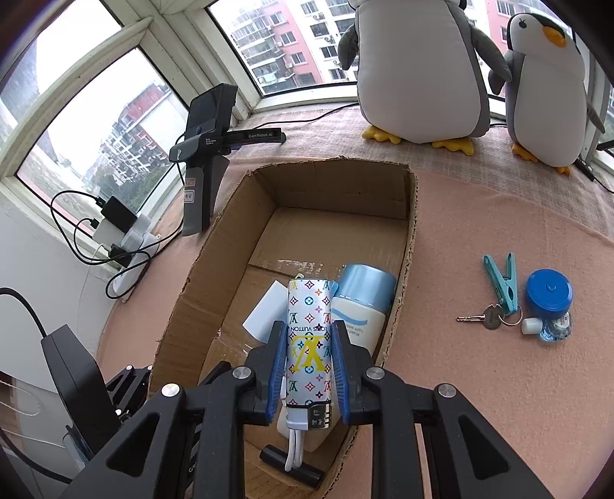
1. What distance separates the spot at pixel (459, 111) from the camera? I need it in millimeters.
183 millimeters
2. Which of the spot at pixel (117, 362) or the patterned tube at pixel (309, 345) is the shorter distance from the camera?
the patterned tube at pixel (309, 345)
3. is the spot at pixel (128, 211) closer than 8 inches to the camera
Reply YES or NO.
NO
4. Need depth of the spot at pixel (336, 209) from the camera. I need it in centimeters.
23.5 centimeters
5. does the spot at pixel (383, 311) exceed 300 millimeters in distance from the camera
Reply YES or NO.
NO
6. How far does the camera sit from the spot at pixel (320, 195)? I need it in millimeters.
229 millimeters
